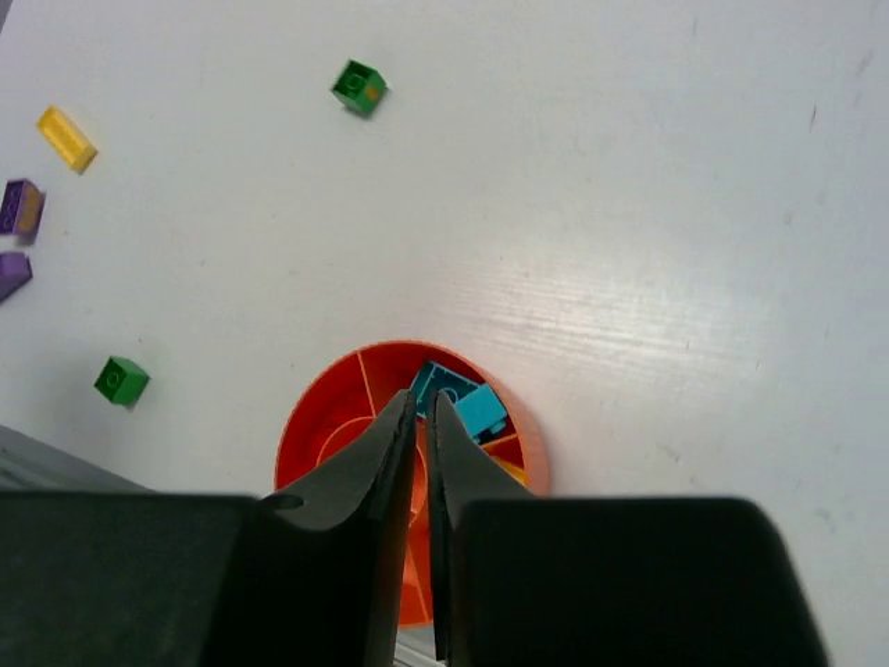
Edge to edge, the green lego at (359, 86) spans 38 mm.
The yellow lego at (75, 149) has a depth from the camera of 573 mm.
From the viewpoint of this photo, the green lego at (359, 86) is 445 mm away.
